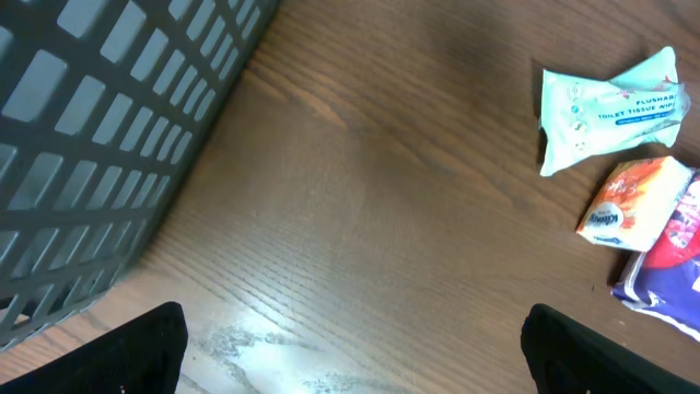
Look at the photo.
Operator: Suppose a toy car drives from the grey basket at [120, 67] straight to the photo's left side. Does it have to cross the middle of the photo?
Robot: no
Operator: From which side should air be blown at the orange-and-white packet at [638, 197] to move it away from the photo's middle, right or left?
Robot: left
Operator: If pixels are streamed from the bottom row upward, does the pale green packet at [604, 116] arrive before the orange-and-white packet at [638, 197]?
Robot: no
